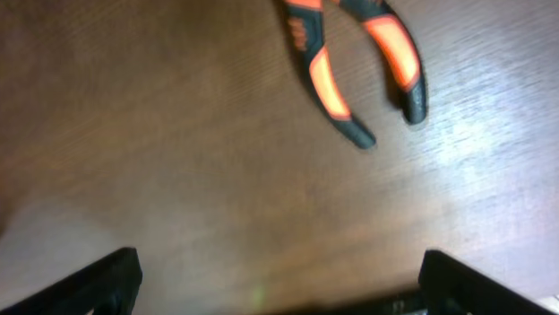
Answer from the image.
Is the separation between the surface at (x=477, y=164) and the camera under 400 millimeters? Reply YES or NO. YES
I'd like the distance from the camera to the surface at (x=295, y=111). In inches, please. 6.8
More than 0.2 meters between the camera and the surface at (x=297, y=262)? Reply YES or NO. YES
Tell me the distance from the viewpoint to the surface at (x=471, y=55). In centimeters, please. 15.1
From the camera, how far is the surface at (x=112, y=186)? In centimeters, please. 20.8
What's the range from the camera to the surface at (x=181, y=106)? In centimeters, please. 17.3
